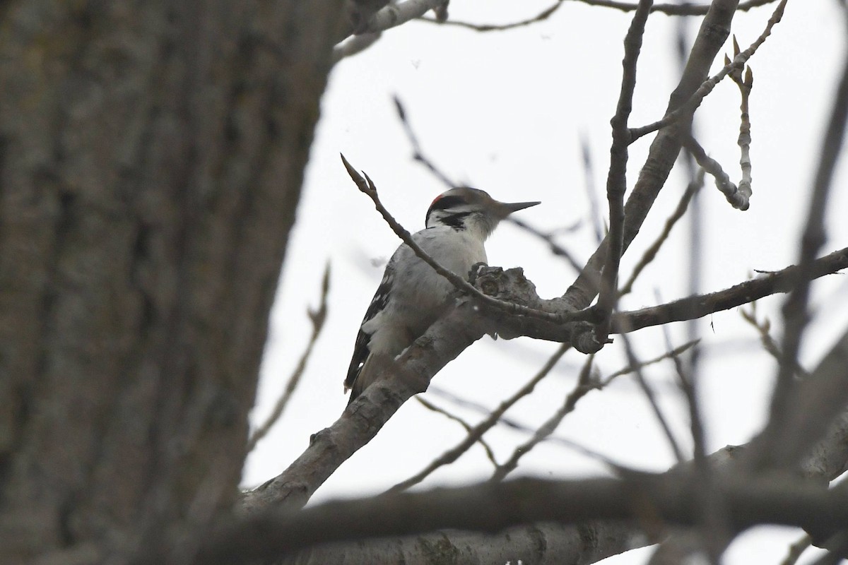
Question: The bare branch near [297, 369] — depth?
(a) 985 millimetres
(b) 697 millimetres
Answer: (a)

